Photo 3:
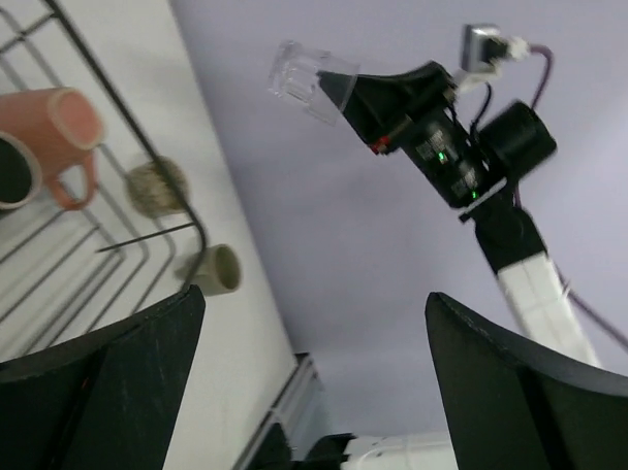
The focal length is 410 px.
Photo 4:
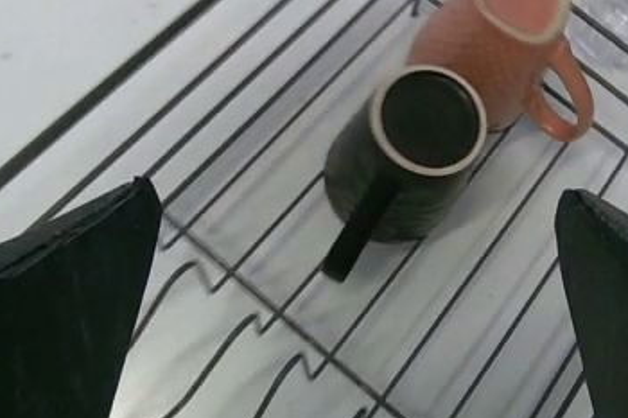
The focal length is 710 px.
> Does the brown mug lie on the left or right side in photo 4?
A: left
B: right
B: right
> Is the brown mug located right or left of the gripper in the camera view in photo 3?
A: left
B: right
A: left
